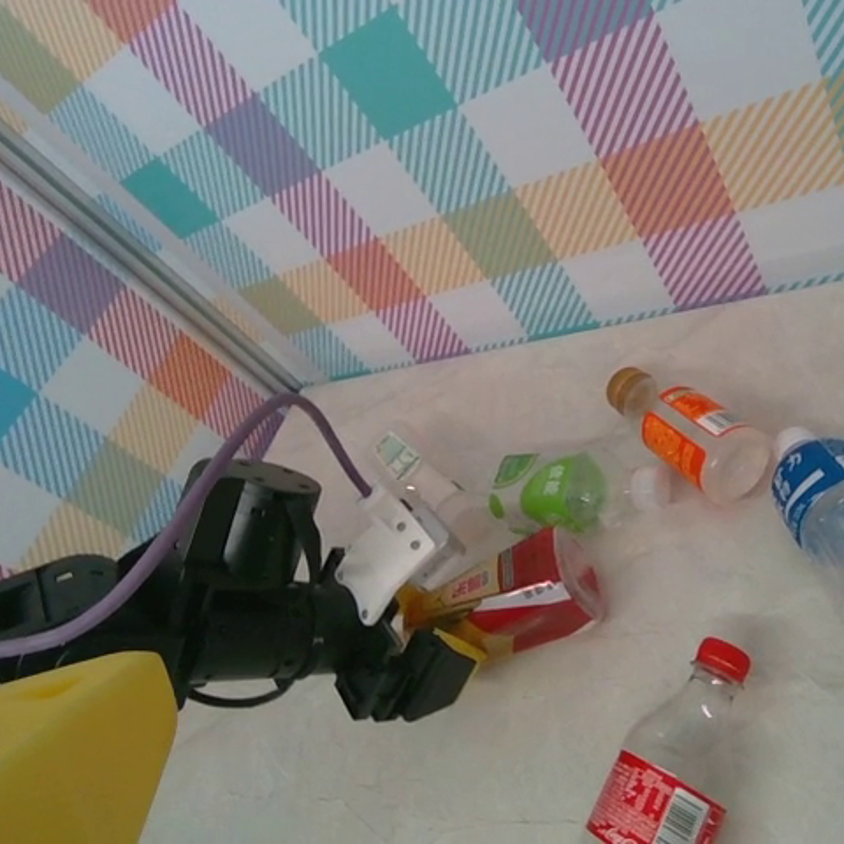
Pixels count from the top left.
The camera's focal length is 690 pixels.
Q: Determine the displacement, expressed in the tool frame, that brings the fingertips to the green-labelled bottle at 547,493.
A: Right by 30 mm, down by 208 mm, forward by 383 mm
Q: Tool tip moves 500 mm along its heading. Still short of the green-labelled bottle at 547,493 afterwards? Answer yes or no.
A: No
